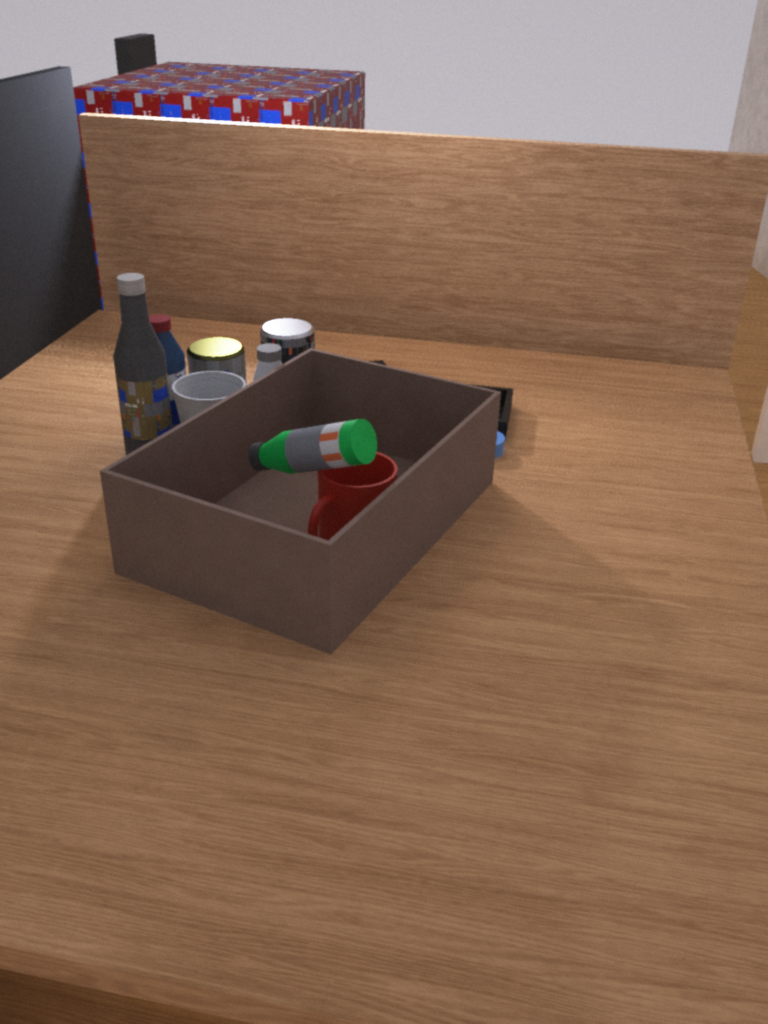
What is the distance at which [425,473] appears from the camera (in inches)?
38.30

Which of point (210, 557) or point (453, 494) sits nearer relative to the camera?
point (210, 557)

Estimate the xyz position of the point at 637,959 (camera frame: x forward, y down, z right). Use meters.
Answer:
(0.627, 0.292, 0.165)

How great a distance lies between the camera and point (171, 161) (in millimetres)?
1574

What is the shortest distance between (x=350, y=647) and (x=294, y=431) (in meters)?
0.231

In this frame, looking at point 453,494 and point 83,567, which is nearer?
point 83,567

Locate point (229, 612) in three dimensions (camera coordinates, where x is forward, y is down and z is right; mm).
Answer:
(928, 97, -149)

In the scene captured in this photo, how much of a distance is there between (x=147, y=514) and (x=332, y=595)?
0.206 m

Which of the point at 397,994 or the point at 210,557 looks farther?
the point at 210,557

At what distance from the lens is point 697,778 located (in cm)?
76.5

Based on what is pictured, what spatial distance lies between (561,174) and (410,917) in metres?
1.160

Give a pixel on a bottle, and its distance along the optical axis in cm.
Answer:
(140,368), 111.6 cm

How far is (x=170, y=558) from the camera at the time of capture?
0.935 m

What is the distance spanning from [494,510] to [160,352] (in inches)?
17.04

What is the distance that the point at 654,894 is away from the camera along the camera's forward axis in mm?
670

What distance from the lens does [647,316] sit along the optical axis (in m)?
1.544

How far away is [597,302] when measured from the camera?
1.549 m

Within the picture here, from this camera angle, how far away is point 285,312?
166.7 centimetres
